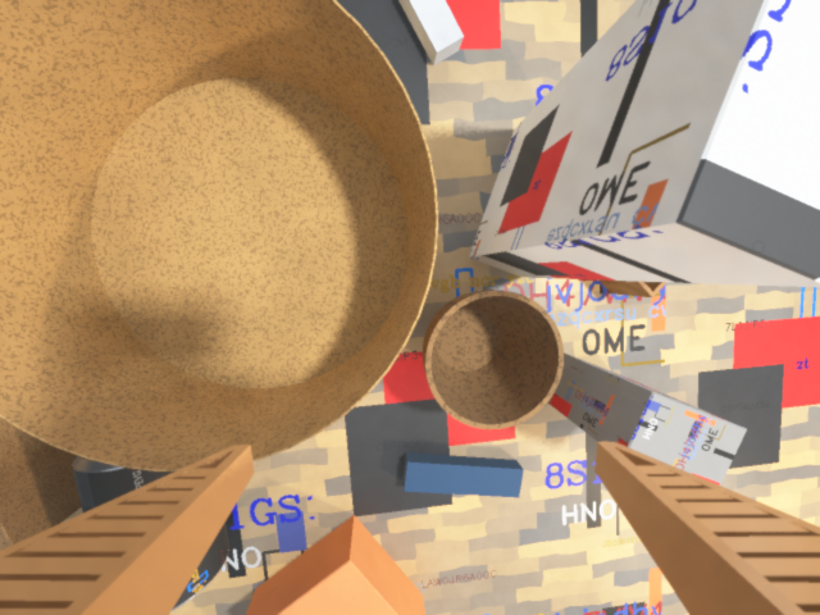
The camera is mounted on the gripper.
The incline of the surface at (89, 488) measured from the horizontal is 20 degrees.
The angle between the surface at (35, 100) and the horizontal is 87 degrees.
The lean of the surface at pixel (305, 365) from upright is 90 degrees.
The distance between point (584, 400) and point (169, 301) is 312 mm.
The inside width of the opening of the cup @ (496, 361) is 84 mm.
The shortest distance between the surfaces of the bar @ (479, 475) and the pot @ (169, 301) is 94 mm.
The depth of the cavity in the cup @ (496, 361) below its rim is 69 mm.
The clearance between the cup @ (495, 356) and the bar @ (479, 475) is 65 mm.
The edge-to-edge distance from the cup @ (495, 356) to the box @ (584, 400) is 25 mm.
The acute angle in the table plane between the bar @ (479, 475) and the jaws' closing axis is 8 degrees.
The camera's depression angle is 82 degrees.
